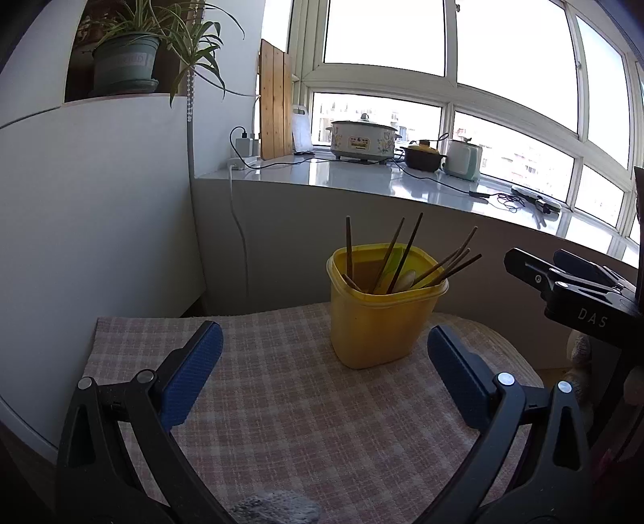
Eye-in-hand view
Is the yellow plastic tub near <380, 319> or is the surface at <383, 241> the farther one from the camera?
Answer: the surface at <383, 241>
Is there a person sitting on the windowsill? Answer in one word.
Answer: No
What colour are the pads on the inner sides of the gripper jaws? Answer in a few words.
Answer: Dark blue
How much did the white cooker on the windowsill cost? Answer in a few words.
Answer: Can't tell from the photo
